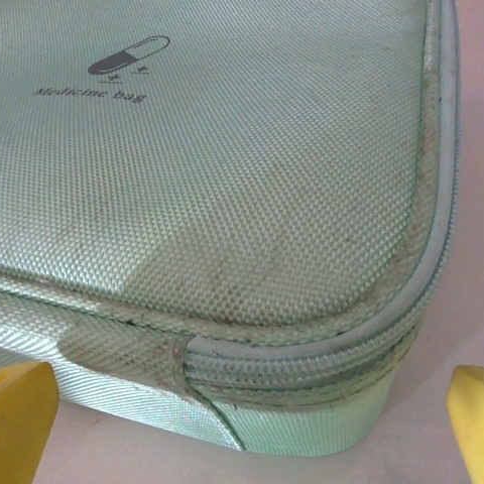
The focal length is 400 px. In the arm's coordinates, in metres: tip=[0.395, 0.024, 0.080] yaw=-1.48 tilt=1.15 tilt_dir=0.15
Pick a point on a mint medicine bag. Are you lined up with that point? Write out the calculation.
Mint medicine bag: pixel (229, 182)
Where the gripper would land, going straight down: (252, 383)
Error right in the picture ≈ -0.003 m
Error up in the picture ≈ 0.045 m
Picture right, in the arm's axes = (cos(yaw), sin(yaw)) = (cos(-1.48), sin(-1.48)) = (0.091, -0.996)
Picture up, in the arm's axes = (-sin(yaw), cos(yaw)) = (0.996, 0.091)
Move = error right * picture right + error up * picture up = -0.003 * (0.091, -0.996) + 0.045 * (0.996, 0.091) = (0.045, 0.007) m
Target = tip + move = (0.395, 0.024) + (0.045, 0.007) = (0.440, 0.031) m
Length of the move = sqrt(0.045^2 + 0.007^2) = 0.046 m
Lined up (within 0.02 m)? 0.046 >= 0.02, so no
